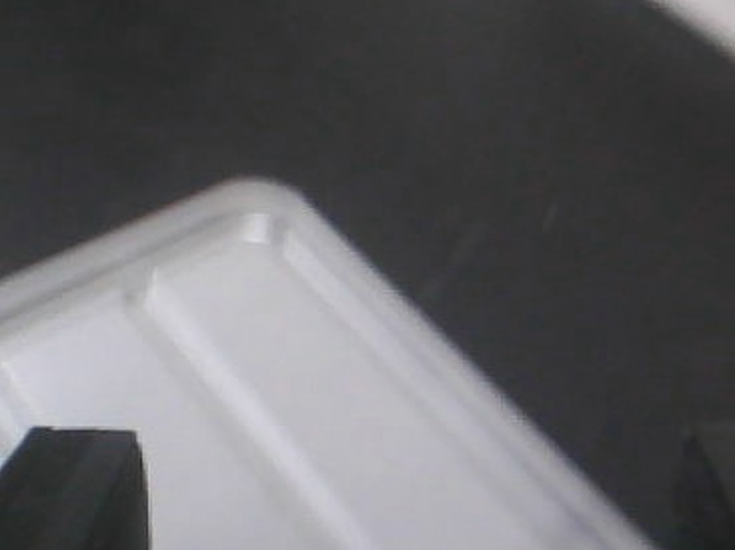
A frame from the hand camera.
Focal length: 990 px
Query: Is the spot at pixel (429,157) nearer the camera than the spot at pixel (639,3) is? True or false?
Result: True.
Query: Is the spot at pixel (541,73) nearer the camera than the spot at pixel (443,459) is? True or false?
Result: False.
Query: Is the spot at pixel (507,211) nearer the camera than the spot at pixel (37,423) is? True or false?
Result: False.
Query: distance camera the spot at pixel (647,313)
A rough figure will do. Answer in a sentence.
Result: The depth is 12 inches.
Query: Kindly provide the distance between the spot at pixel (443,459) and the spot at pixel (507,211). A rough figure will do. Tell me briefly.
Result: Close to 4 inches.
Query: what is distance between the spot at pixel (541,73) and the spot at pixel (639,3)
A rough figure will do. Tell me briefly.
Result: ~3 inches
